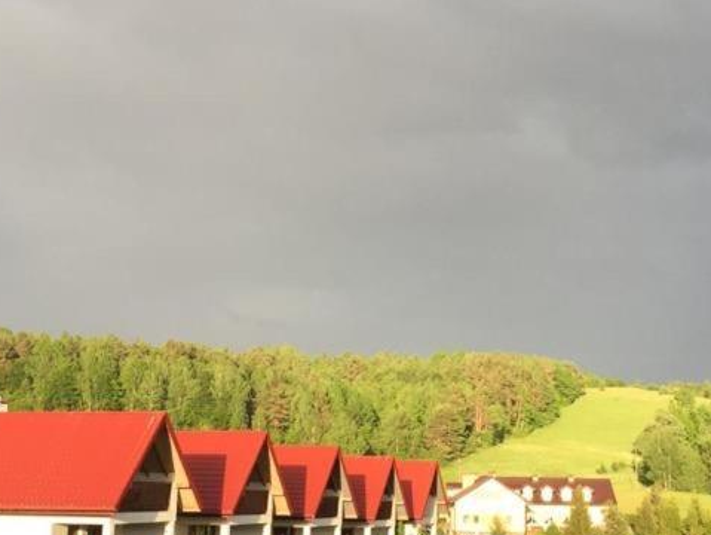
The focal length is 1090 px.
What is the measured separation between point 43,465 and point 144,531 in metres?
5.80

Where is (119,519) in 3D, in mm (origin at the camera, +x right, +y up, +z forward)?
(-9448, -10138, 44829)

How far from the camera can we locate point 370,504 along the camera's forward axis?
71.7m

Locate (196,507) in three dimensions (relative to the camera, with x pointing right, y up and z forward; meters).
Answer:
(-7.14, -10.88, 50.23)

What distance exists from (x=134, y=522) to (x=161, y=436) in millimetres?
3711

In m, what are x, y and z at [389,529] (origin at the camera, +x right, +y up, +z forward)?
(2.48, -18.39, 76.75)

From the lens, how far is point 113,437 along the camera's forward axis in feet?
154

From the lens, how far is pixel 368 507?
7160cm

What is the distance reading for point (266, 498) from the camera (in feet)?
187

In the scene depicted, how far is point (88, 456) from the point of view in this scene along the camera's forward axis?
4614 centimetres

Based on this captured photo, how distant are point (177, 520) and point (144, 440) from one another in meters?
6.74

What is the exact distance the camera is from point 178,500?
1946 inches

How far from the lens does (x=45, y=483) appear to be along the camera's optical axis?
45166mm

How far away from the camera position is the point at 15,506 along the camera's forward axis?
44559mm

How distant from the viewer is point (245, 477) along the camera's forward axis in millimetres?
54136
